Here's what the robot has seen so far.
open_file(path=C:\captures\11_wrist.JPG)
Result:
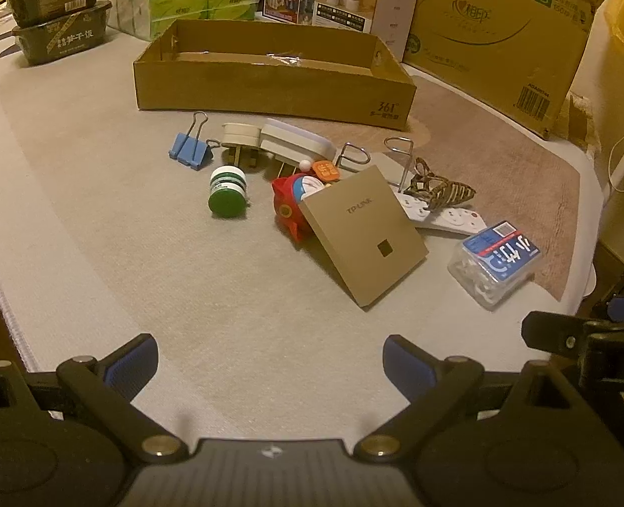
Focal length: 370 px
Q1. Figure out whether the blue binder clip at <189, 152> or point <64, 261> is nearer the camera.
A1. Point <64, 261> is the nearer one.

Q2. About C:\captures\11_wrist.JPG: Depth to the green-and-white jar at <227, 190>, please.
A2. Looks like 28.1 cm.

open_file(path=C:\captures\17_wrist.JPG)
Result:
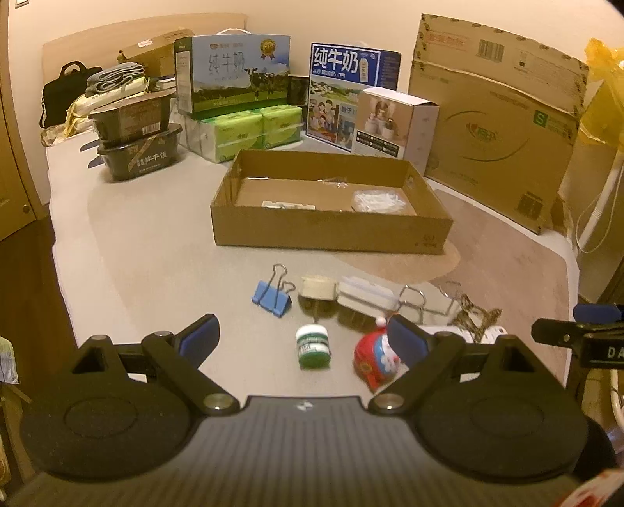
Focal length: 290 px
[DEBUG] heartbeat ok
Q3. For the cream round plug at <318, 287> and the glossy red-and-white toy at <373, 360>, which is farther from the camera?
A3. The cream round plug is the more distant one.

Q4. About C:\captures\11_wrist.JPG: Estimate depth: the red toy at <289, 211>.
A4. Depth: 27.8 cm.

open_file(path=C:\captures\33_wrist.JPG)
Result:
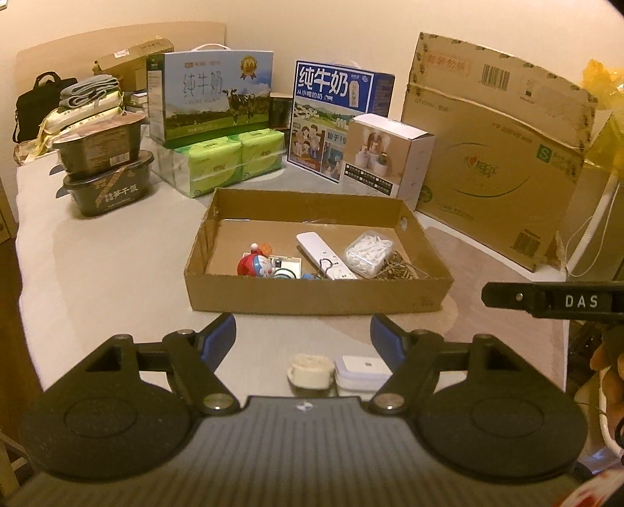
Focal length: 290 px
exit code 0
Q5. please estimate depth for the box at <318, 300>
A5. Maybe 33.3 cm.

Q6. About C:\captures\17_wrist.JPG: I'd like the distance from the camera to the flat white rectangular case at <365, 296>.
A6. The depth is 27.4 cm.

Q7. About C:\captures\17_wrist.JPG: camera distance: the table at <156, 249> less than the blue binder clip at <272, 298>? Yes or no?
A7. no

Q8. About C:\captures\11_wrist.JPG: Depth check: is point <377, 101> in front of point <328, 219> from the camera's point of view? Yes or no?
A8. no

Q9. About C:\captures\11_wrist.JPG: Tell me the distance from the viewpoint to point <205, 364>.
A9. Estimated at 21.6 cm.

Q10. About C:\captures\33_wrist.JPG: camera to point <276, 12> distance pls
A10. About 120.2 cm from the camera.

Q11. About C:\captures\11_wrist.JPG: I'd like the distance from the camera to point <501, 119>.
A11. Somewhere near 55.0 cm.

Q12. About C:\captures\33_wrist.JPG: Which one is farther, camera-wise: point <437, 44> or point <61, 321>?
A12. Point <437, 44> is the farther one.

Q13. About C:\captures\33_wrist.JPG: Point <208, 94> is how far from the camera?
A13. Maybe 51.4 cm.

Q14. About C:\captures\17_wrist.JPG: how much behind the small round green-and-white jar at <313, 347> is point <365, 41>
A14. Roughly 85.8 cm.

